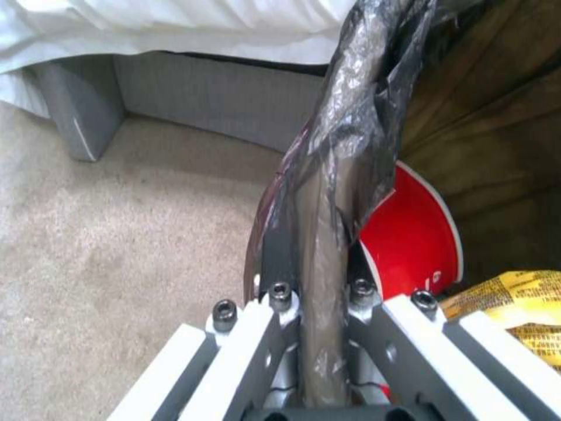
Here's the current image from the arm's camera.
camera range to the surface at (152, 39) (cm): 45
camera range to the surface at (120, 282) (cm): 47
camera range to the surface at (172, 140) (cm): 67
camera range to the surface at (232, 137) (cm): 68
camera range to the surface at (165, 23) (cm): 42
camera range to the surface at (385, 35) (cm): 12
